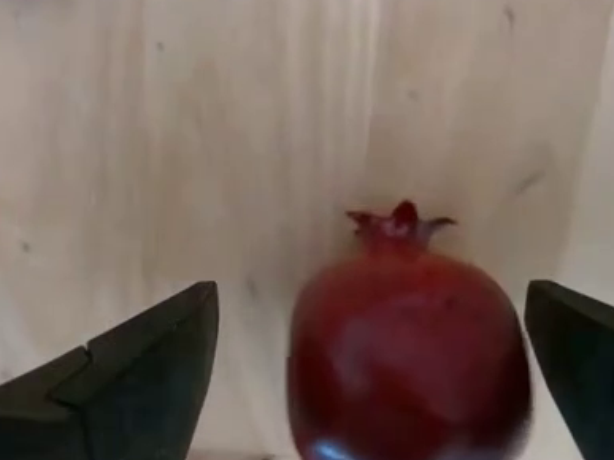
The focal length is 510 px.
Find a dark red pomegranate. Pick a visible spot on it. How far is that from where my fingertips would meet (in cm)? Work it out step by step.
Where the fingertips would meet: at (371, 300), depth ≈ 10.9 cm
Dark red pomegranate: at (403, 354), depth ≈ 8.4 cm
Ahead = object depth - fingertip depth = 8.4 - 10.9 = -2.5 cm
Right of the fingertips ≈ 0.3 cm
Down from the fingertips ≈ 0.5 cm
Straight-line distance = √(ahead² + right² + down²) = √((-2.5)² + 0.3² + 0.5²) = 2.6 cm
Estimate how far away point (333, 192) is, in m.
0.11
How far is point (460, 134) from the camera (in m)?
0.11
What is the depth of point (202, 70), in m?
0.10
